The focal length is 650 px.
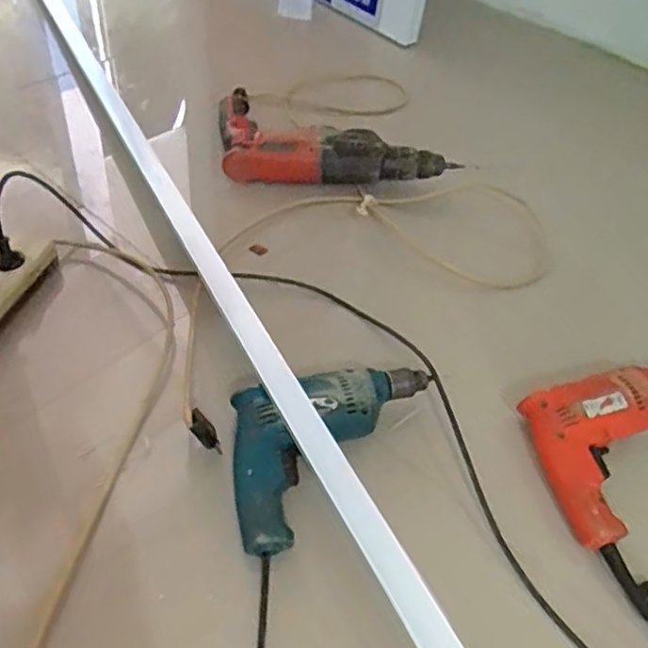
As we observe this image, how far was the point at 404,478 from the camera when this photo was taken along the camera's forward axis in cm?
69.5

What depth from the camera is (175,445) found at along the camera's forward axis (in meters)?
0.665

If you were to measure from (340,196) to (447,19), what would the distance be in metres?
0.569

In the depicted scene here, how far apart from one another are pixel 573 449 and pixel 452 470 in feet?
0.419

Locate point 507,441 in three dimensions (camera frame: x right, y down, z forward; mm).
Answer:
(199, 127, 702)

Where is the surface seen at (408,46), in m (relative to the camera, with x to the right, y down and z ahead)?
(0.181, -0.596, 1.388)

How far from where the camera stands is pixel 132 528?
23.93 inches

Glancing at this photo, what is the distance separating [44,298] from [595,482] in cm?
65.8

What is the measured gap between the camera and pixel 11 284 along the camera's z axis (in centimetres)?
75.9

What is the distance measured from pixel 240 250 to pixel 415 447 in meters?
0.372

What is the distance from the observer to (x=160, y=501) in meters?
0.629

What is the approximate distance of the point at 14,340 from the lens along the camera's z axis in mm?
762

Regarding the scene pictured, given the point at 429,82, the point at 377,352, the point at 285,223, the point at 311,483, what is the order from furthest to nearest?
the point at 429,82 > the point at 285,223 > the point at 377,352 > the point at 311,483

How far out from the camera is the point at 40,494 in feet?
2.092

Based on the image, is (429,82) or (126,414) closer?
(126,414)

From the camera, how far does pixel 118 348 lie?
76.1 centimetres

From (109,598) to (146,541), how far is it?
58 mm

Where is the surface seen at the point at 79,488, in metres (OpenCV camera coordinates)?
(-0.242, 0.163, 0.640)

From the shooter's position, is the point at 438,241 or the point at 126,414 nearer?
the point at 126,414

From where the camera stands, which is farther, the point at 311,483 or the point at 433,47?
the point at 433,47

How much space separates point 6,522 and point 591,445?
0.595 m

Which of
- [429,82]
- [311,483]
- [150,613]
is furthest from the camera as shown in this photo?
[429,82]

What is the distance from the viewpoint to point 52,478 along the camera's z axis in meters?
0.649
